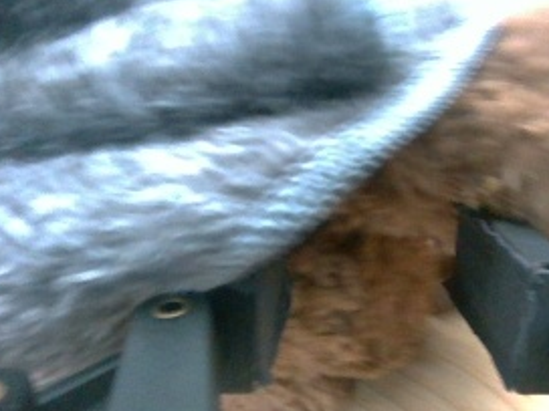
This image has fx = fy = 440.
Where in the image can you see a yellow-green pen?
Not visible.
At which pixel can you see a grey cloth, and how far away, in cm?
(140, 154), 8.4 centimetres
